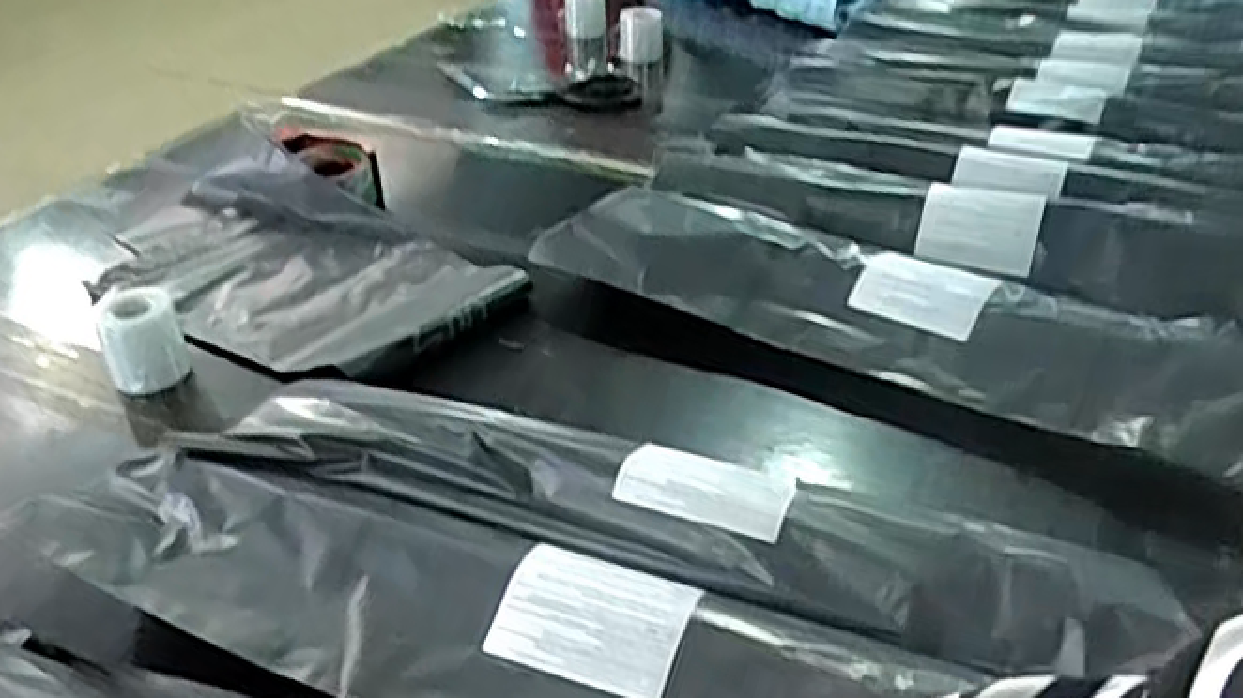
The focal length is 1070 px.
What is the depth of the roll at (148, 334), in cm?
89.9
